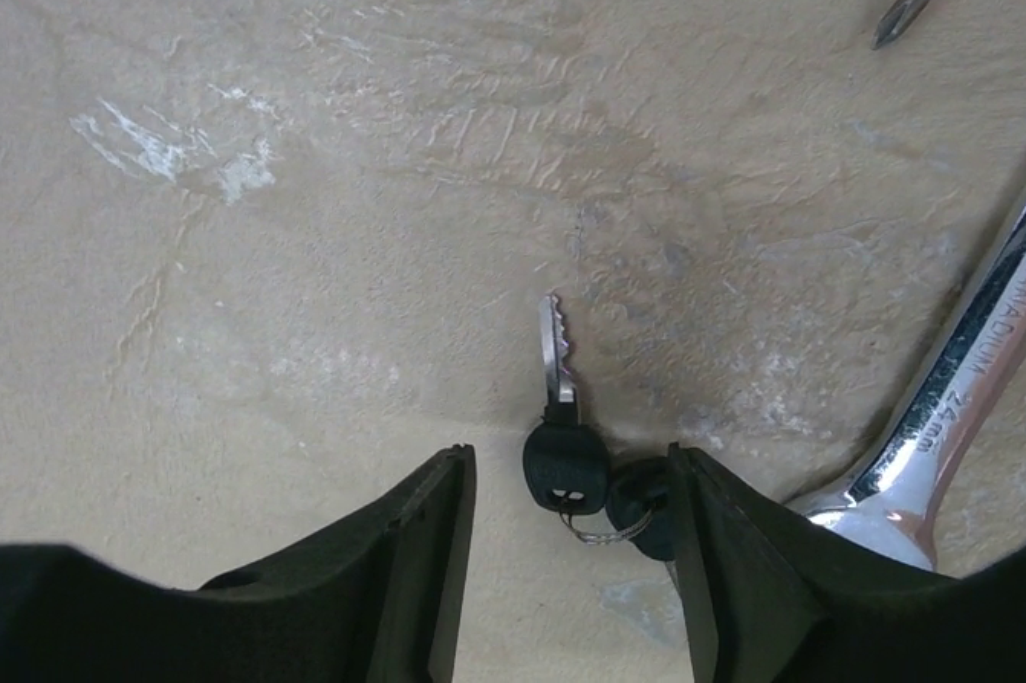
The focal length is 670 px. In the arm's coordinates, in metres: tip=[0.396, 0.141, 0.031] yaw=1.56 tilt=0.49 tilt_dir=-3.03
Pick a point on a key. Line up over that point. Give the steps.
Key: at (566, 453)
Going straight down, the gripper lands at: (576, 419)
Error right in the picture ≈ -0.002 m
Error up in the picture ≈ -0.007 m
Picture right, in the arm's axes = (cos(yaw), sin(yaw)) = (cos(1.56), sin(1.56)) = (0.011, 1.000)
Picture up, in the arm's axes = (-sin(yaw), cos(yaw)) = (-1.000, 0.011)
Move = error right × picture right + error up × picture up = -0.002 × (0.011, 1.000) + (-0.007) × (-1.000, 0.011) = (0.007, -0.002) m
New position = tip + move = (0.396, 0.141) + (0.007, -0.002) = (0.403, 0.139) m
Distance to move = √(0.007² + (-0.002)²) = 0.007 m
Already lined up (within 0.02 m)? 0.007 < 0.02, so yes
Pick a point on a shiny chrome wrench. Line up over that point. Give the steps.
Shiny chrome wrench: at (876, 506)
Going straight down, the gripper lands at: (576, 419)
Error right in the picture ≈ 0.073 m
Error up in the picture ≈ -0.020 m
Picture right, in the arm's axes = (cos(yaw), sin(yaw)) = (cos(1.56), sin(1.56)) = (0.011, 1.000)
Picture up, in the arm's axes = (-sin(yaw), cos(yaw)) = (-1.000, 0.011)
Move = error right × picture right + error up × picture up = 0.073 × (0.011, 1.000) + (-0.020) × (-1.000, 0.011) = (0.021, 0.073) m
New position = tip + move = (0.396, 0.141) + (0.021, 0.073) = (0.417, 0.214) m
Distance to move = √(0.021² + 0.073²) = 0.076 m
Already lined up (within 0.02 m)? 0.076 ≥ 0.02, so no
